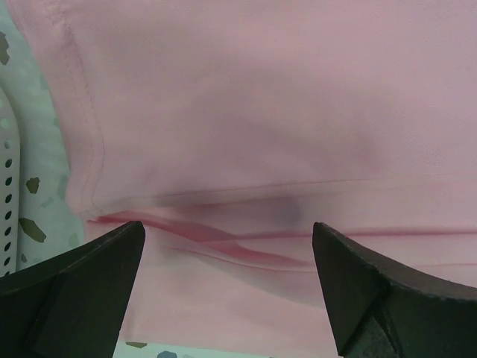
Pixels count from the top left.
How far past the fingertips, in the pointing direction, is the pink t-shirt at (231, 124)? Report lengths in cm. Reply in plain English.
4.9 cm in the pointing direction.
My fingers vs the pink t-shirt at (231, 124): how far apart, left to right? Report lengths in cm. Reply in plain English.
0.2 cm right, roughly.
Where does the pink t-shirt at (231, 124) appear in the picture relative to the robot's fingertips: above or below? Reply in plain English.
The pink t-shirt at (231, 124) appears above the robot's fingertips in the picture.
